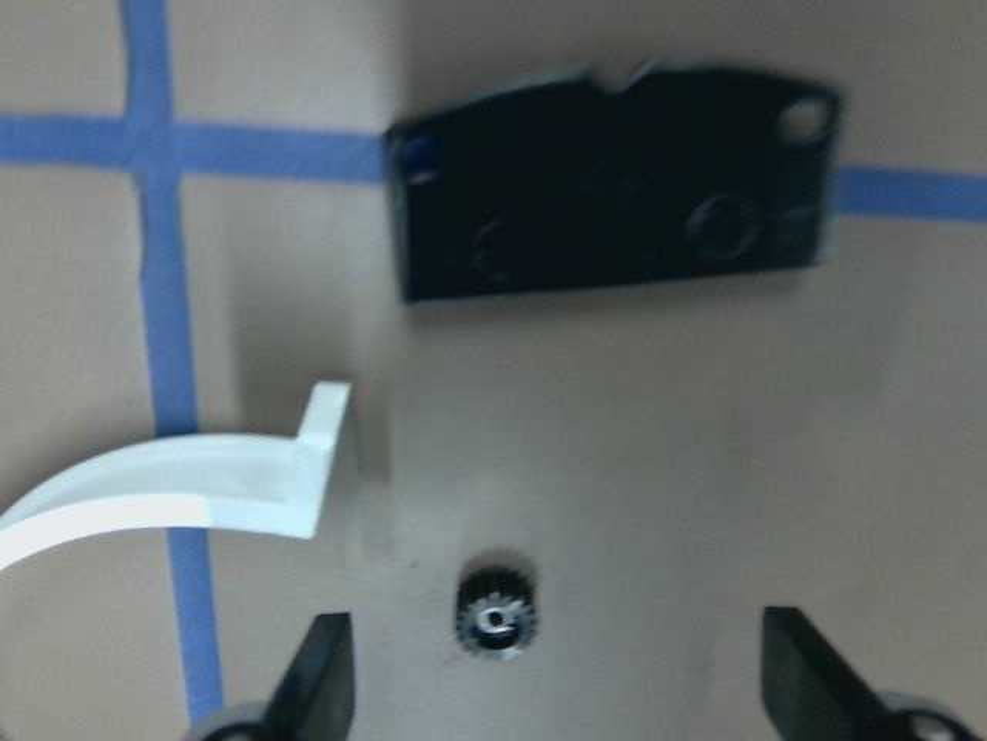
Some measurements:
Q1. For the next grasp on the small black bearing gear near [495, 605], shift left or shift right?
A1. left

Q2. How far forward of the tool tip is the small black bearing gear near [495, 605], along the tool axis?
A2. 2.1 cm

